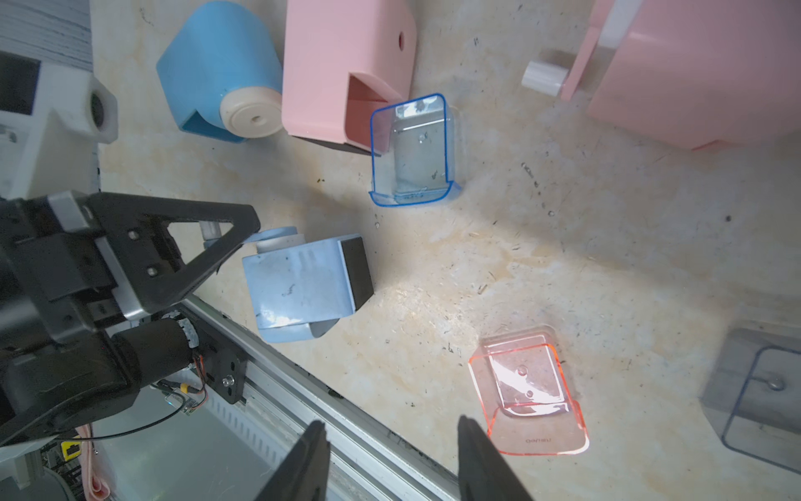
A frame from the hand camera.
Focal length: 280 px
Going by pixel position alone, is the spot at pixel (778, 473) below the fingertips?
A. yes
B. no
A
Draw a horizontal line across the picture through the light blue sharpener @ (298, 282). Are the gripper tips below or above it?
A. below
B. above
A
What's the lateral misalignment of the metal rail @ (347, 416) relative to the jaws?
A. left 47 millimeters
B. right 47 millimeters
A
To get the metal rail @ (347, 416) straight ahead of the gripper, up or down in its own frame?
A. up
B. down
B
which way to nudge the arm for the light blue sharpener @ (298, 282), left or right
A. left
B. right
A
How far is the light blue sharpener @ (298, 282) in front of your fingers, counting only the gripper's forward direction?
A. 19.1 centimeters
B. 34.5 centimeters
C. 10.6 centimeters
C
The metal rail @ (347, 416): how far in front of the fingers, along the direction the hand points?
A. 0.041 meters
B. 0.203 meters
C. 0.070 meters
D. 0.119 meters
D
